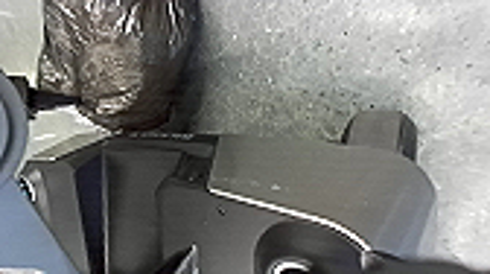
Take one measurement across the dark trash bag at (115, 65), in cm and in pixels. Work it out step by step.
True size ~ 24.1 cm
Opposite edges: (39, 65), (182, 65)
Size in the image = 182 - 39 = 143 px
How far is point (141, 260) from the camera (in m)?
0.390
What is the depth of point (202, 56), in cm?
52.6
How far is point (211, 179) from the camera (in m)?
0.255
